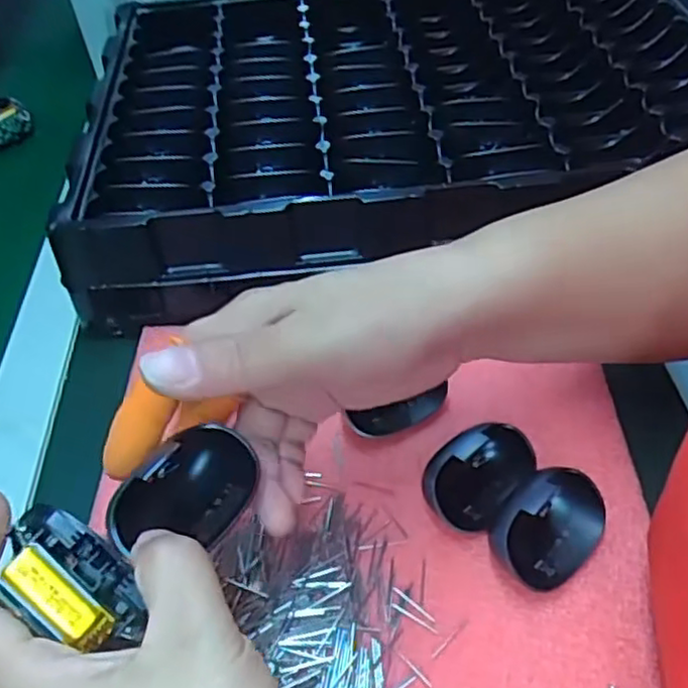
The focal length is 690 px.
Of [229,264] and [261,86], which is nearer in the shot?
[229,264]

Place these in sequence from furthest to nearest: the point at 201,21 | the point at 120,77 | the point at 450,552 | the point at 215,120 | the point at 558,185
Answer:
the point at 201,21
the point at 120,77
the point at 215,120
the point at 558,185
the point at 450,552

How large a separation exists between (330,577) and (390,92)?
0.325 m

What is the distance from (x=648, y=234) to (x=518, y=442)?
0.110 meters

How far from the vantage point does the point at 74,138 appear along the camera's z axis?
2.110ft

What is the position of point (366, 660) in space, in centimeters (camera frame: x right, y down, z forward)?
(0.9, 12.9, 27.9)

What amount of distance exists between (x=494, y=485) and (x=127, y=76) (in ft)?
1.335

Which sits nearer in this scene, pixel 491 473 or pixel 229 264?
pixel 491 473

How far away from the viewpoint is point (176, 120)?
1.528 feet

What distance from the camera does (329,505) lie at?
32.9cm

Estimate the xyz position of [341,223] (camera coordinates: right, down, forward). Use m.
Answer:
(-0.001, -0.069, 0.390)

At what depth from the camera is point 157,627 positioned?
0.640 ft

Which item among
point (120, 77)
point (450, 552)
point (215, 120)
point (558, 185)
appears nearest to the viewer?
point (450, 552)

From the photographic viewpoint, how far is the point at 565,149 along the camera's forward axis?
1.366 ft

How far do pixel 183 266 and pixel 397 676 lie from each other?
0.806 feet

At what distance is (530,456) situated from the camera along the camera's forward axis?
0.324m

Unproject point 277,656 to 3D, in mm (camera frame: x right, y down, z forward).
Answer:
(-27, 128, 280)

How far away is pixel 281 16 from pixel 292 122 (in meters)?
0.177

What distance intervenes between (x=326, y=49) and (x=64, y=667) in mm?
469

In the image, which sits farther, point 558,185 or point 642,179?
point 558,185

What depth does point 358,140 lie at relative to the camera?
0.437 metres

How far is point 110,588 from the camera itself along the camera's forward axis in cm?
21.4

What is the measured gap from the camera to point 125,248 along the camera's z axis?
0.389 m
